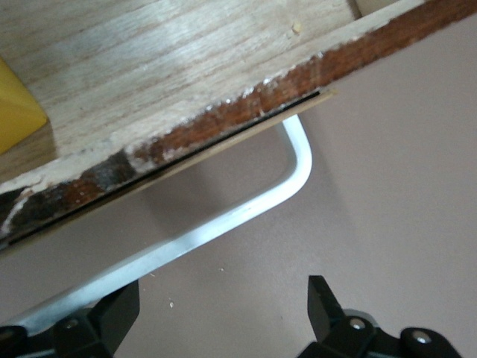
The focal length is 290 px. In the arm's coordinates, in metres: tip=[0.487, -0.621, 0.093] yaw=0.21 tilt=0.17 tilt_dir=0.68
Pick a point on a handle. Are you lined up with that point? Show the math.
Handle: pixel (224, 224)
Going straight down, the gripper lands at: (212, 248)
Gap right in the picture ≈ -0.001 m
Gap up in the picture ≈ 0.043 m
Picture right, in the arm's axes = (cos(yaw), sin(yaw)) = (cos(0.21), sin(0.21)) = (0.978, 0.208)
Picture up, in the arm's axes = (-sin(yaw), cos(yaw)) = (-0.208, 0.978)
Move = gap right · picture right + gap up · picture up = -0.001 · (0.978, 0.208) + 0.043 · (-0.208, 0.978) = (-0.010, 0.042) m
Target = tip + move = (0.487, -0.621) + (-0.010, 0.042) = (0.477, -0.579) m
Distance to move = √((-0.010)² + 0.042²) = 0.043 m
Lined up (within 0.02 m)? 0.043 ≥ 0.02, so no
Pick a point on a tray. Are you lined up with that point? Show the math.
Tray: pixel (149, 68)
Going straight down, the gripper lands at: (212, 248)
Gap right in the picture ≈ -0.042 m
Gap up in the picture ≈ 0.135 m
Picture right, in the arm's axes = (cos(yaw), sin(yaw)) = (cos(0.21), sin(0.21)) = (0.978, 0.208)
Picture up, in the arm's axes = (-sin(yaw), cos(yaw)) = (-0.208, 0.978)
Move = gap right · picture right + gap up · picture up = -0.042 · (0.978, 0.208) + 0.135 · (-0.208, 0.978) = (-0.069, 0.123) m
Target = tip + move = (0.487, -0.621) + (-0.069, 0.123) = (0.418, -0.498) m
Distance to move = √((-0.069)² + 0.123²) = 0.141 m
Lined up (within 0.02 m)? 0.141 ≥ 0.02, so no
